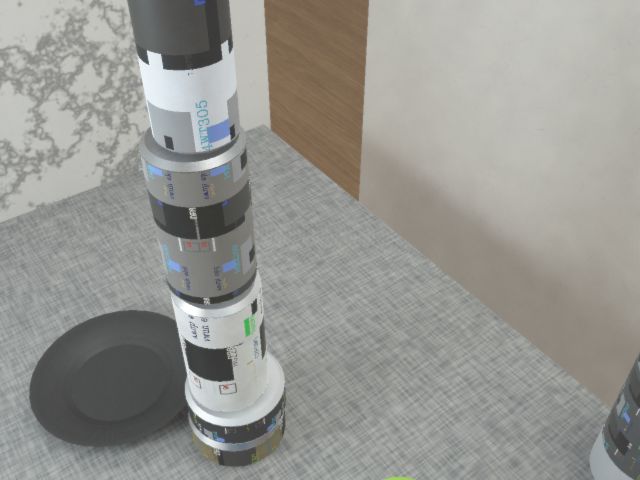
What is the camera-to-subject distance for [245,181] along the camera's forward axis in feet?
1.420

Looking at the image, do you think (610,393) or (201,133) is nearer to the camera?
(201,133)

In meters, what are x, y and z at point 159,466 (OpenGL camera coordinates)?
(-0.140, -0.198, -0.598)

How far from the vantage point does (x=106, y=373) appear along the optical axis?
66.8 centimetres

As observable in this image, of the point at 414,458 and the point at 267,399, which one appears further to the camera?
the point at 414,458

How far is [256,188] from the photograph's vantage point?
0.895m

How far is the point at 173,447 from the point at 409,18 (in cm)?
66.6

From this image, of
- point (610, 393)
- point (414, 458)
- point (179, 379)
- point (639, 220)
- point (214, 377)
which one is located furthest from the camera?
point (610, 393)

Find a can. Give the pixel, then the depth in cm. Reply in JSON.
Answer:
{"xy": [202, 219], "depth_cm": 42.4}

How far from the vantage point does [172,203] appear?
0.417m

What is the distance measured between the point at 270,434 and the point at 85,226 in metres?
0.396

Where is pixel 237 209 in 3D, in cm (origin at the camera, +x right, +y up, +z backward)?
(-5.2, 1.9, -43.5)

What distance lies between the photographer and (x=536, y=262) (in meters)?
0.953

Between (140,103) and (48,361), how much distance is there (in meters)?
0.357

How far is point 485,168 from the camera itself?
37.91 inches

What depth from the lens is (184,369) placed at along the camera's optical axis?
0.661 metres

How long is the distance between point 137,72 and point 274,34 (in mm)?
2332

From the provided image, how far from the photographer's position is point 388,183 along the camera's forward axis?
1.179m
